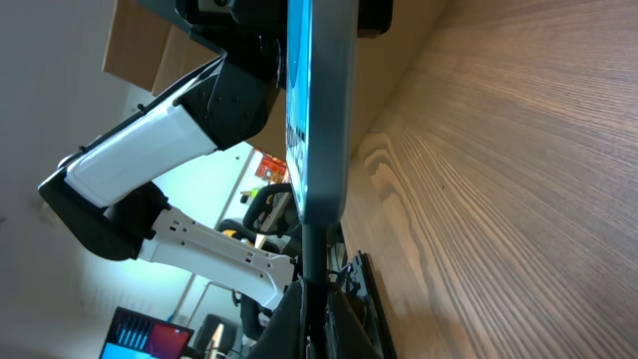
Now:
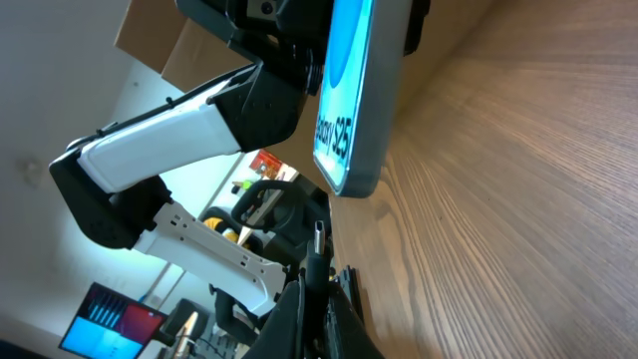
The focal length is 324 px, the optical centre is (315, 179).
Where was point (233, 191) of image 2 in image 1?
[242, 201]
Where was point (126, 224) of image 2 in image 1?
[124, 236]
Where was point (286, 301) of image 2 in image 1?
on the gripper
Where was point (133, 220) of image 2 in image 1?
[131, 231]
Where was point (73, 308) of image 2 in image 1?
[102, 336]
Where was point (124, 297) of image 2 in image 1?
[150, 318]
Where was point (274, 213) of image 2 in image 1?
[285, 217]
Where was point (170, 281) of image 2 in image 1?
[195, 299]
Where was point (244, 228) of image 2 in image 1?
[258, 236]
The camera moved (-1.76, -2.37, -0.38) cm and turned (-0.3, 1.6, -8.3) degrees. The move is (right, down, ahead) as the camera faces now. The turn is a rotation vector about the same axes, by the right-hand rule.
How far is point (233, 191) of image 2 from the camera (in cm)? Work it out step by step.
In image 1: (242, 201)
Lens distortion: small
With the camera's turn undone = (242, 201) rotated by (0.3, -1.6, 8.3) degrees = (230, 188)
Parallax in x = 230 - 233 = -3 px, too small to triangulate
Depth: about 226.0 cm
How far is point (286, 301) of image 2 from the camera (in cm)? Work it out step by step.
In image 1: it moves with the camera, so can't triangulate
Depth: about 7.8 cm
